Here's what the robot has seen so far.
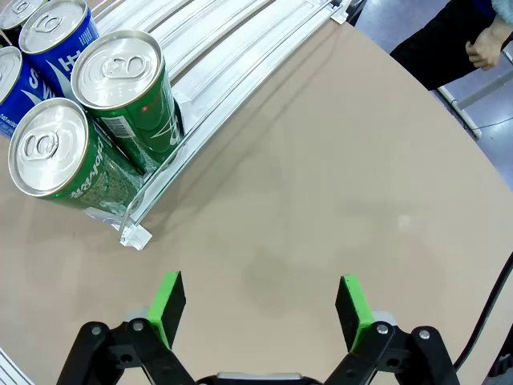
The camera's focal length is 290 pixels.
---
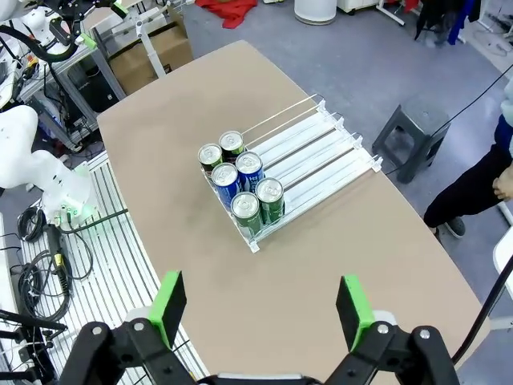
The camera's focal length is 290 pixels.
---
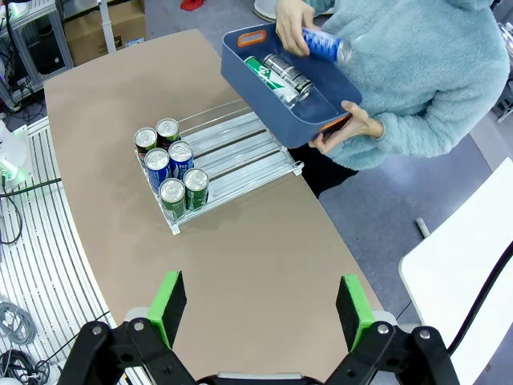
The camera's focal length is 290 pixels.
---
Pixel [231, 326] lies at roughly 0.606 m from the camera.
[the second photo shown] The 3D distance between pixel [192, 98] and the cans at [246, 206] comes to 0.490 m.
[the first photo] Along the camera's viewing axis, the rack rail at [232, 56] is 0.285 m out.
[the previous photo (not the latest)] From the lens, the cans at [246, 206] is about 0.521 m away.
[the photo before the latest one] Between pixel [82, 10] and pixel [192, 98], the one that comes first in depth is pixel [82, 10].
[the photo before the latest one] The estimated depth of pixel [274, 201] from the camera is 0.527 m.
